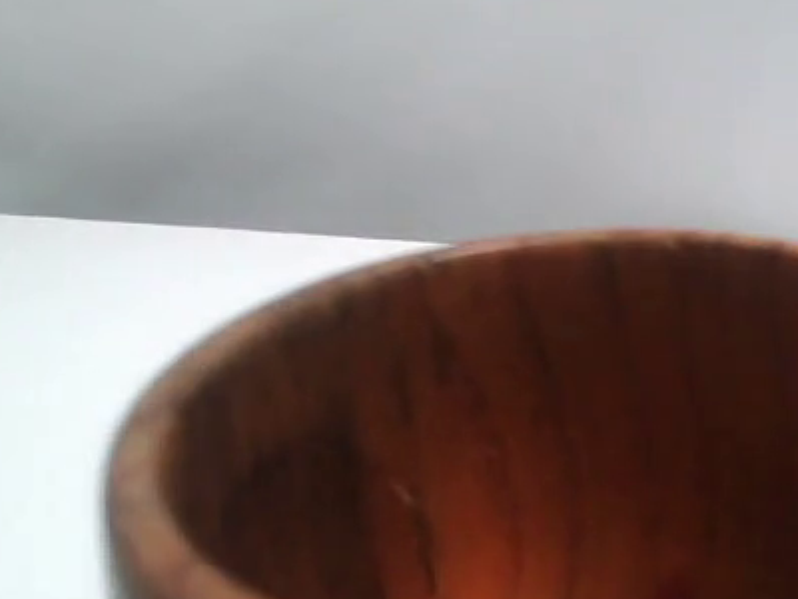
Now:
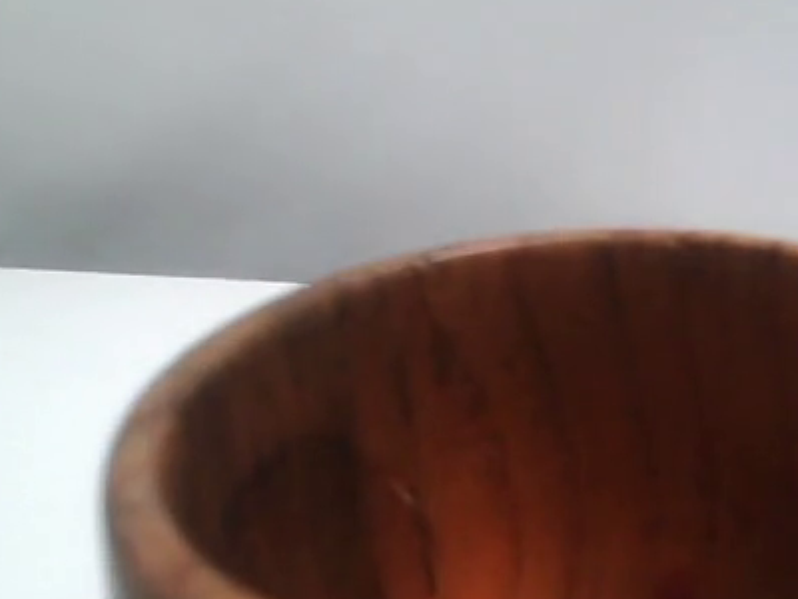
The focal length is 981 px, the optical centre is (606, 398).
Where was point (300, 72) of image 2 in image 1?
[360, 12]
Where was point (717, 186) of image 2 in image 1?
out of view
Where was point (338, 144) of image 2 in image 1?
[397, 90]
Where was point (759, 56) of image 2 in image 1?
out of view
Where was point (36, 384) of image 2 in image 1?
[79, 321]
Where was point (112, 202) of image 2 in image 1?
[167, 152]
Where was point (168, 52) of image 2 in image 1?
out of view
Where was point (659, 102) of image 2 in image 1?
[738, 40]
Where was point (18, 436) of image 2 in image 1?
[56, 370]
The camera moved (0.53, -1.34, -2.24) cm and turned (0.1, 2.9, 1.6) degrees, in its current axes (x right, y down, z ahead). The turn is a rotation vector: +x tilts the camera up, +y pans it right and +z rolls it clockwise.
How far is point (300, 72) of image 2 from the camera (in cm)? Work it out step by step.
Match in image 1: (360, 12)
Lens distortion: small
Without the rotation = (360, 12) rotated by (-0.1, -2.9, -1.6) degrees = (296, 16)
Disparity in y = 16 − 72 = -56 px
Pixels from centre = 16 − 398 = -382 px
Depth = (focal length × move down − pixels from centre × move ahead) ÷ disparity = (981 × (-1.34) − (-382) × (-2.24)) ÷ (-56) = (-1314.54 − 855.68) ÷ (-56) = -2170.22 ÷ (-56) = 38.8 cm
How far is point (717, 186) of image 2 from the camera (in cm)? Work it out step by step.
Match in image 1: out of view, so can't triangulate
Estimated depth ≈ 36.3 cm
